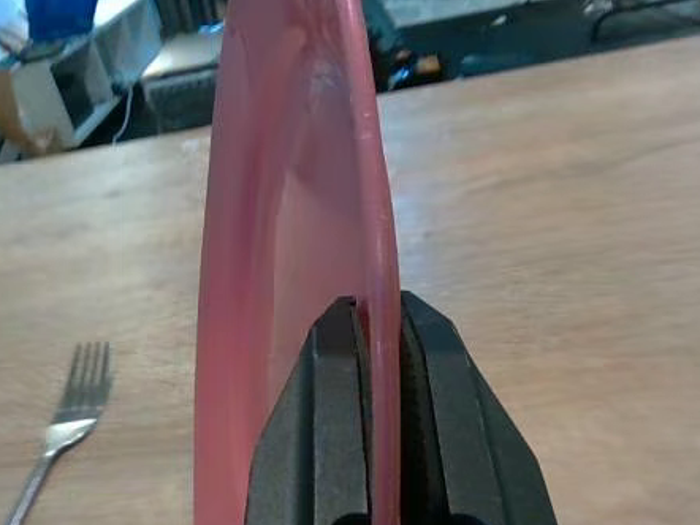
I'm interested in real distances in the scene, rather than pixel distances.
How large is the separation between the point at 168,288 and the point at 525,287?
20.0 centimetres

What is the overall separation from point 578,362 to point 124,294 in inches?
9.84

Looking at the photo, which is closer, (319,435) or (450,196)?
(319,435)

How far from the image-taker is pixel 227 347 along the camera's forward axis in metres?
0.212

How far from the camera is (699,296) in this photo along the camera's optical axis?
0.288m

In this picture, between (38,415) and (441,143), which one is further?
(441,143)

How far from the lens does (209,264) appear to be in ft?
0.731

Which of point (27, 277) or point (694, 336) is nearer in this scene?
point (694, 336)

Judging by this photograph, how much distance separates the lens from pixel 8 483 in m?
0.254

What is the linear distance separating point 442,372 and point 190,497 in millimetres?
172

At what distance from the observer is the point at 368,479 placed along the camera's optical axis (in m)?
0.072

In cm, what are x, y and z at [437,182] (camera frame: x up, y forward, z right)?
(5.4, 43.2, 5.8)

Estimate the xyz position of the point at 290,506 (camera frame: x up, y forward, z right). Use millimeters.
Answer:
(-25, 67, -6)

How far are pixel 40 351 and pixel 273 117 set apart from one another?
231mm

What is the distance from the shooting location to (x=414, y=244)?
36.4cm

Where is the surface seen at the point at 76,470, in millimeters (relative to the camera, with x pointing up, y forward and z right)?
(-84, 253, -110)

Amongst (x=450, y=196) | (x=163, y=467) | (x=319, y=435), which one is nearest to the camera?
(x=319, y=435)

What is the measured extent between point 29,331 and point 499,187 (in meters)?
0.295

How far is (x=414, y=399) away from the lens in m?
0.078

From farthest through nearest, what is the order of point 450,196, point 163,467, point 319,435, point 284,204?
point 450,196 > point 163,467 > point 284,204 > point 319,435

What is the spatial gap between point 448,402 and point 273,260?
0.357ft

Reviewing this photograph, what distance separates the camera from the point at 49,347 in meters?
0.333

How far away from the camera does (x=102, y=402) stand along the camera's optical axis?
0.943 feet
